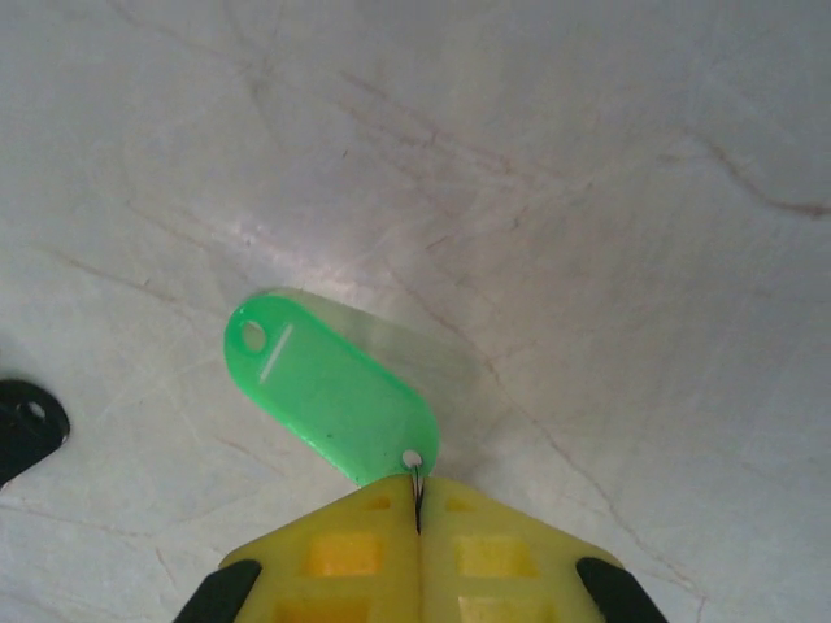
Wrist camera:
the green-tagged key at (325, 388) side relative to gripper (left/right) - left
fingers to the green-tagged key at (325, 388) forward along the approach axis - 0.019 meters
